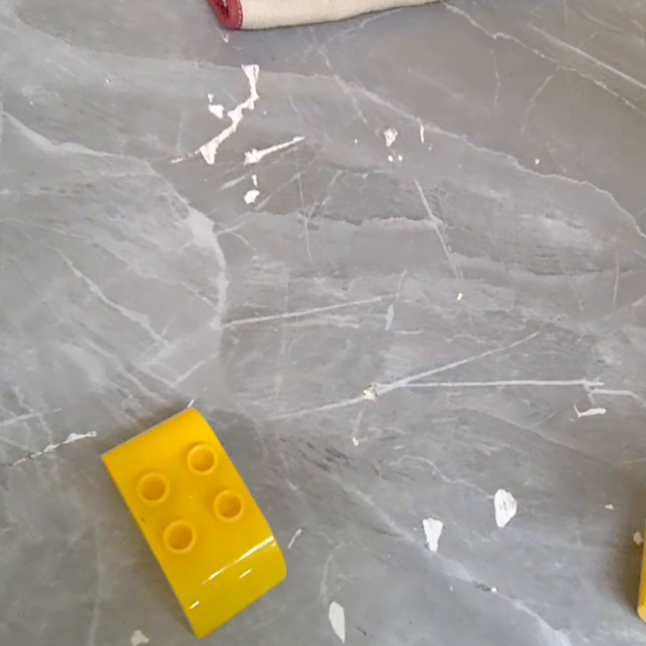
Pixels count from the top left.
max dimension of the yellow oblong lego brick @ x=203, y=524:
60mm.
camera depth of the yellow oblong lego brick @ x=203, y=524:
201mm.
